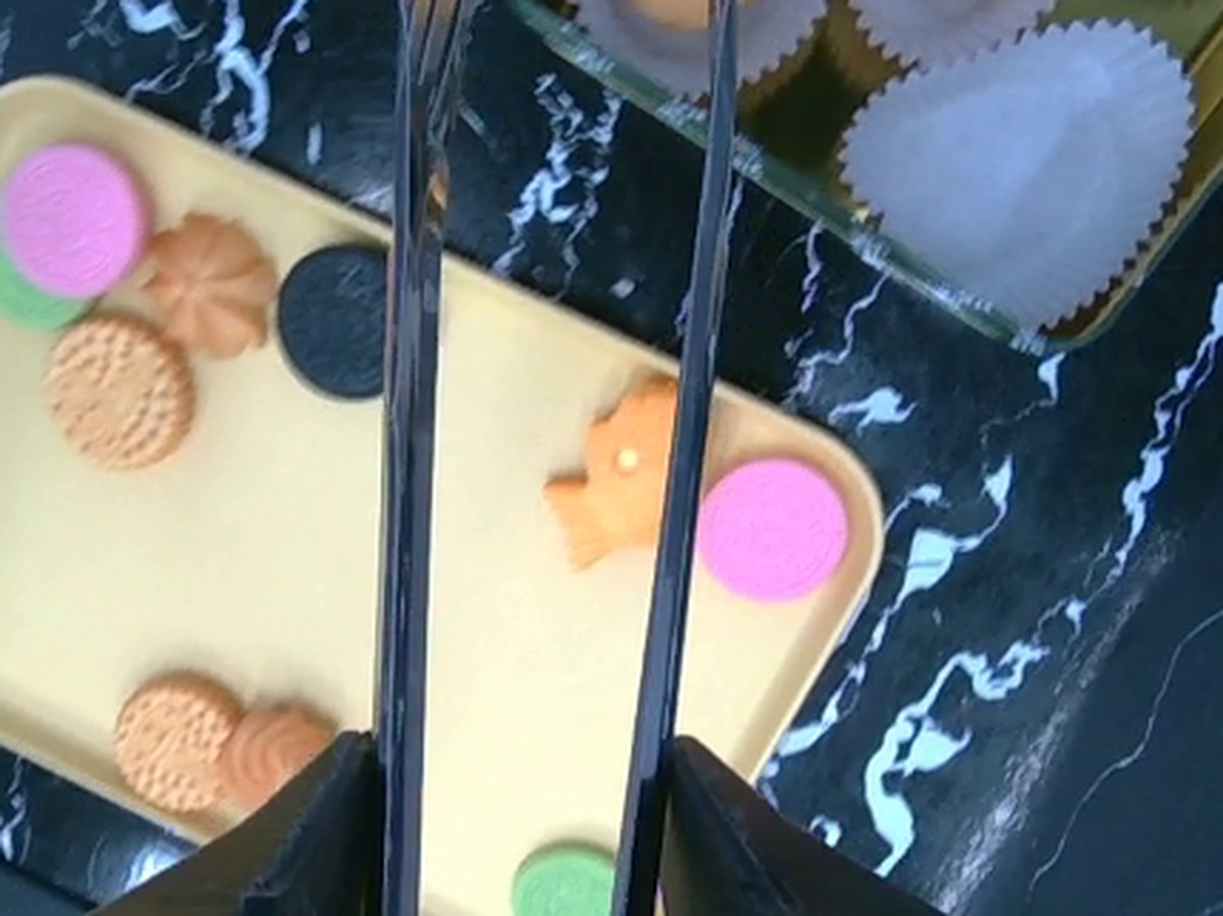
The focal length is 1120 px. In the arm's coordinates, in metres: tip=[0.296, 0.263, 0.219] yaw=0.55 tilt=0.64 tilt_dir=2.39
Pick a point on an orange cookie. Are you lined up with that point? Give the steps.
Orange cookie: at (115, 382)
Spot straight below the gripper: (647, 515)
Gap right in the image ≈ -0.169 m
Gap up in the image ≈ 0.039 m
Image right, in the arm's axes = (cos(yaw), sin(yaw)) = (cos(0.55), sin(0.55)) = (0.853, 0.523)
Image up, in the arm's axes = (-sin(yaw), cos(yaw)) = (-0.523, 0.853)
Move = gap right · image right + gap up · image up = -0.169 · (0.853, 0.523) + 0.039 · (-0.523, 0.853) = (-0.165, -0.055) m
New position = tip + move = (0.296, 0.263) + (-0.165, -0.055) = (0.131, 0.208) m
Distance to move = √((-0.165)² + (-0.055)²) = 0.174 m
Lined up (within 0.02 m)? 0.174 ≥ 0.02, so no
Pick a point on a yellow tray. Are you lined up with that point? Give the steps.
Yellow tray: at (35, 581)
Spot straight below the gripper: (647, 515)
Gap right in the image ≈ -0.215 m
Gap up in the image ≈ -0.031 m
Image right, in the arm's axes = (cos(yaw), sin(yaw)) = (cos(0.55), sin(0.55)) = (0.853, 0.523)
Image up, in the arm's axes = (-sin(yaw), cos(yaw)) = (-0.523, 0.853)
Move = gap right · image right + gap up · image up = -0.215 · (0.853, 0.523) + (-0.031) · (-0.523, 0.853) = (-0.167, -0.139) m
New position = tip + move = (0.296, 0.263) + (-0.167, -0.139) = (0.129, 0.124) m
Distance to move = √((-0.167)² + (-0.139)²) = 0.217 m
Lined up (within 0.02 m)? 0.217 ≥ 0.02, so no
